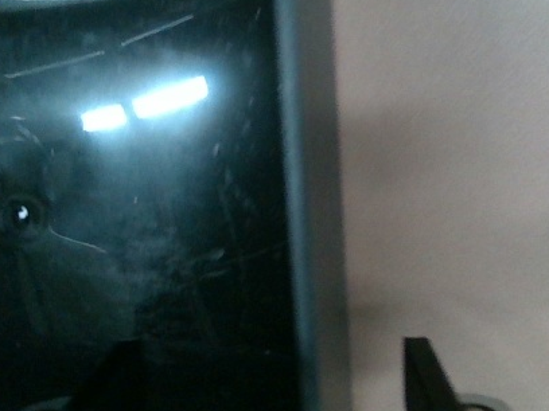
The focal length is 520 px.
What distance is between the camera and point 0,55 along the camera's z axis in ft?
0.73

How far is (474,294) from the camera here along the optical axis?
0.21 m

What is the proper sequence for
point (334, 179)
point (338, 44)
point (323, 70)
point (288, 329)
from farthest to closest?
point (288, 329) > point (338, 44) > point (334, 179) > point (323, 70)

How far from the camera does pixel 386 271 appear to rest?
8.47 inches

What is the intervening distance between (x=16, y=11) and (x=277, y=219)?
143 millimetres

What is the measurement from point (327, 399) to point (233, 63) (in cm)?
13.0

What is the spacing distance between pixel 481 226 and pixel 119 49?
0.16 metres

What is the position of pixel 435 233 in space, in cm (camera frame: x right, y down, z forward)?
(6.4, 1.1, 20.6)

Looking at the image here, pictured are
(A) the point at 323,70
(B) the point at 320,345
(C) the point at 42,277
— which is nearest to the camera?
(B) the point at 320,345

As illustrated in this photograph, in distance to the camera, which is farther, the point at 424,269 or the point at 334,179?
the point at 424,269

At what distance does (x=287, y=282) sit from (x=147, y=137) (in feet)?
0.27

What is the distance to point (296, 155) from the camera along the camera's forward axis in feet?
0.34

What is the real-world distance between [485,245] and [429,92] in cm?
6.4

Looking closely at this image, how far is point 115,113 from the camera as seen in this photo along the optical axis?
0.709 feet

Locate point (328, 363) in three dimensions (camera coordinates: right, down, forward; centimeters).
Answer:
(1.3, 3.7, 12.6)

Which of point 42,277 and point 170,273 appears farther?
point 42,277

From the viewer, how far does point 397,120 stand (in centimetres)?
19.8

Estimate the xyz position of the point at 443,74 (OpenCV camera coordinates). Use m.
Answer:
(0.064, -0.049, 0.190)

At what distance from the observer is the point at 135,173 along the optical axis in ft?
0.73

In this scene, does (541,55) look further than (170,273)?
No

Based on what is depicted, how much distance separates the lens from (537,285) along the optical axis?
0.20 m

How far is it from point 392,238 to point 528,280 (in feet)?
0.18

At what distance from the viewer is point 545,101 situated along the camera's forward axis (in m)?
0.18
